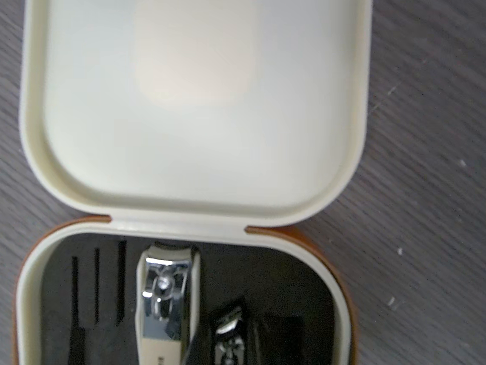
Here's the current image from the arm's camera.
<question>how much do we translate the arm in the plane perpendicular to the gripper's axis to target the larger clipper at 161,313
a) left 2.6 cm, then up 1.0 cm
b) right 2.6 cm, then up 1.0 cm</question>
<answer>a</answer>
<question>How far away does the larger clipper at 161,313 sit from the point where this was shot?
a) 18.5 cm
b) 2.2 cm
c) 4.5 cm
d) 9.1 cm</question>
<answer>d</answer>
